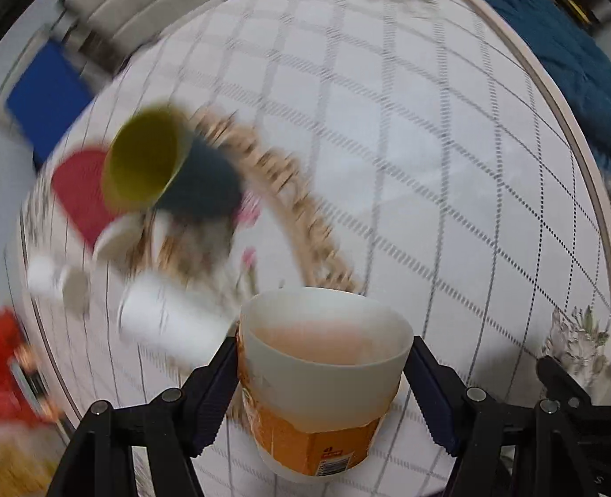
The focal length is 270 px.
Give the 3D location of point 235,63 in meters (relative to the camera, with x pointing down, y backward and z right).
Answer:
(-0.207, -0.245, -0.081)

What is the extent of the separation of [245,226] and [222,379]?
6.50 inches

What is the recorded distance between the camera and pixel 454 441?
55mm

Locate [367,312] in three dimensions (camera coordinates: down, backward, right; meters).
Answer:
(0.036, -0.146, 0.034)

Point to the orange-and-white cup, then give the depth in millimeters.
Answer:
(320,378), 76 millimeters

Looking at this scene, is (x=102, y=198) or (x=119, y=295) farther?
(x=119, y=295)

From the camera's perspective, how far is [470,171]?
207 millimetres

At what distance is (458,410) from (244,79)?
31.1cm

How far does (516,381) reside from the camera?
192mm

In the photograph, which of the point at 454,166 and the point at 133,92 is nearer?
the point at 454,166

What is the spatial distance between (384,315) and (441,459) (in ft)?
0.744

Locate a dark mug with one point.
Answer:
[195,179]

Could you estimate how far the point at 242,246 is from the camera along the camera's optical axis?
9.38 inches

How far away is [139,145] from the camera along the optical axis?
148mm

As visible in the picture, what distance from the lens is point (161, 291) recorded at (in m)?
0.187

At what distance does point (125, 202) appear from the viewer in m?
0.138

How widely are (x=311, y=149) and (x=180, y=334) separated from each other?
187 mm

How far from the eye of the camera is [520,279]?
0.644 feet

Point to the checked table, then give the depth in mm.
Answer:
(408,153), 216 mm
